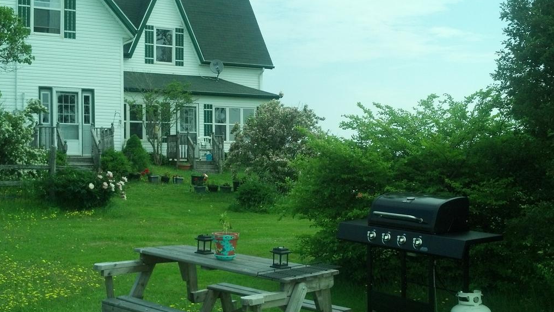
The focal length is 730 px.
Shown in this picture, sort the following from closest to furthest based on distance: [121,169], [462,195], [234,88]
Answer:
1. [462,195]
2. [121,169]
3. [234,88]

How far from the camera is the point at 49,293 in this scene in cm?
890

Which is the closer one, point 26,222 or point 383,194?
point 383,194

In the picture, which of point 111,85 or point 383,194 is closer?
point 383,194

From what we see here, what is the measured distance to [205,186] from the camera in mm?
23691

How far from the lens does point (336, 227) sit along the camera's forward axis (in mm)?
9365

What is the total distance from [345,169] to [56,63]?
1922cm

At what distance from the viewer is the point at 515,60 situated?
762cm

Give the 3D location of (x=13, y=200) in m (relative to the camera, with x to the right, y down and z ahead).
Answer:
(-6.61, 1.11, 18.14)

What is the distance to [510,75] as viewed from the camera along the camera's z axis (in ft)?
25.2

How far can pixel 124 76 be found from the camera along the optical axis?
1216 inches

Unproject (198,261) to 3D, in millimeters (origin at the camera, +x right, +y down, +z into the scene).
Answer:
(-695, 941, 6453)

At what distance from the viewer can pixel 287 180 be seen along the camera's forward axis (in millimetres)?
11139

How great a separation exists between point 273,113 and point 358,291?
51.1ft

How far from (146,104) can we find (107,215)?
12093mm

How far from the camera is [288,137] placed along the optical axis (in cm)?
2418

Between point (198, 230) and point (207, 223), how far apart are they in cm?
163

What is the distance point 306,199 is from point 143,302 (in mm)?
3637

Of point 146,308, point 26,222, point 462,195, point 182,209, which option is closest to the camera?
point 146,308

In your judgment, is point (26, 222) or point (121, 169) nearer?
point (26, 222)

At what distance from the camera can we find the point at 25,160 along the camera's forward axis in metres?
20.9

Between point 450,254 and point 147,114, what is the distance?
79.2 ft

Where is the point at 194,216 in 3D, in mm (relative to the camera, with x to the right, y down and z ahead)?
(-2093, 1541, 18434)
